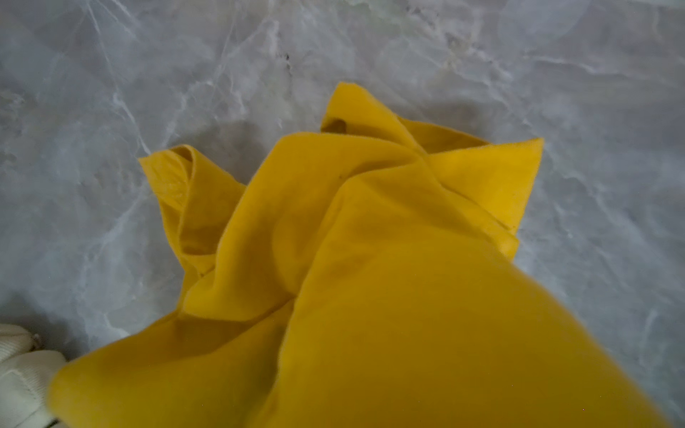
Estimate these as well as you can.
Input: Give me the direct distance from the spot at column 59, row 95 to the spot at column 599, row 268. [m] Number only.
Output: 0.342
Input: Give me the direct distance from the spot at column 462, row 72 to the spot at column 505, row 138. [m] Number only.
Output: 0.046
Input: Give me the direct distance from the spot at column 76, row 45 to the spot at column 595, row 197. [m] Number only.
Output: 0.339
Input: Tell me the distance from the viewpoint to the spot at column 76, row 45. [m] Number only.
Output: 0.164
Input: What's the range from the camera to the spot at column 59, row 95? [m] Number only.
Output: 0.159
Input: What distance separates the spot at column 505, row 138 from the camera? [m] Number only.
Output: 0.141
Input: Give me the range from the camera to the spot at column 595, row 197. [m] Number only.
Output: 0.133
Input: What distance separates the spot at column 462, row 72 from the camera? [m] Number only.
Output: 0.148
